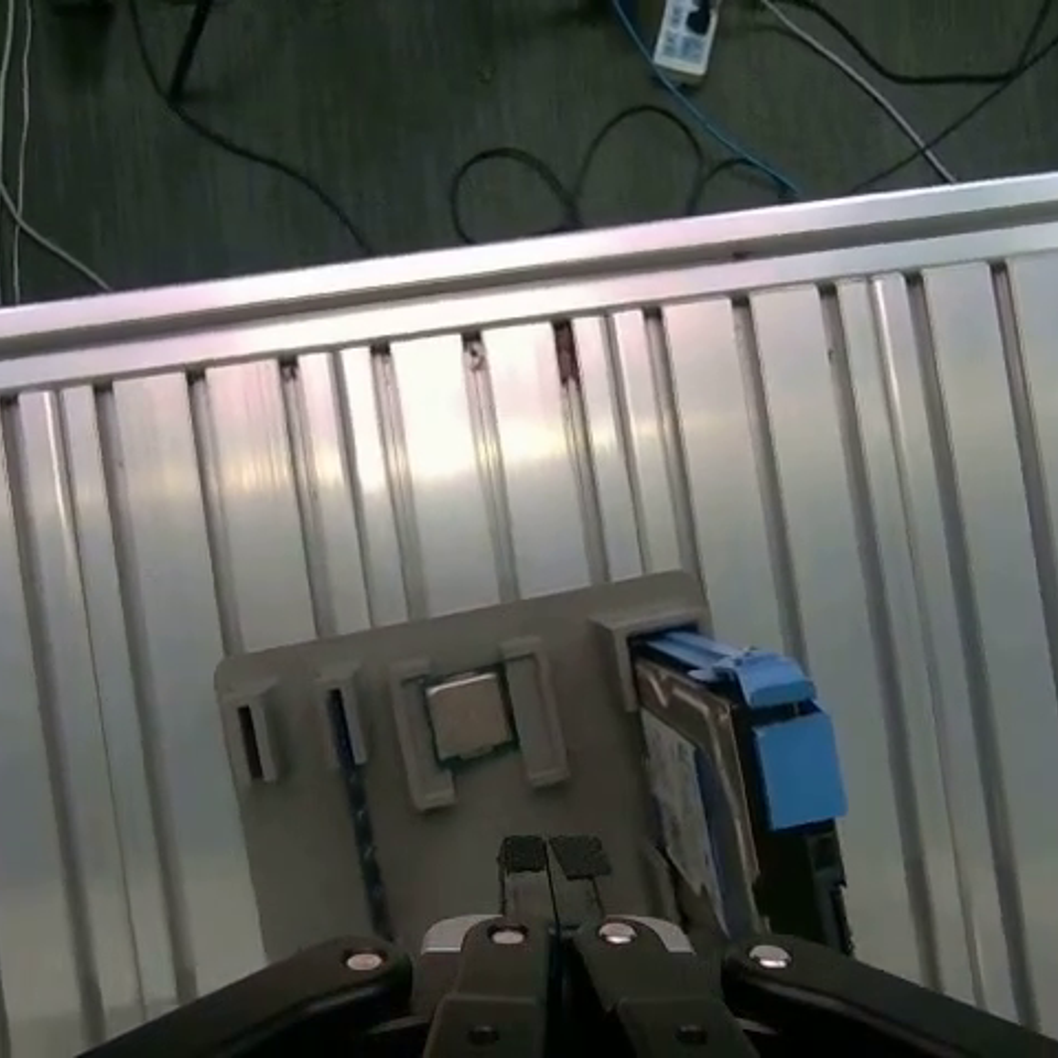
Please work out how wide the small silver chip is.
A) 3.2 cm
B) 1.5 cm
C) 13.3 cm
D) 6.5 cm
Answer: A
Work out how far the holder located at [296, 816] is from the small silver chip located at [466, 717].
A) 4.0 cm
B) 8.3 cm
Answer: B
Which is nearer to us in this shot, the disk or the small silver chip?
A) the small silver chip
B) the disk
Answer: B
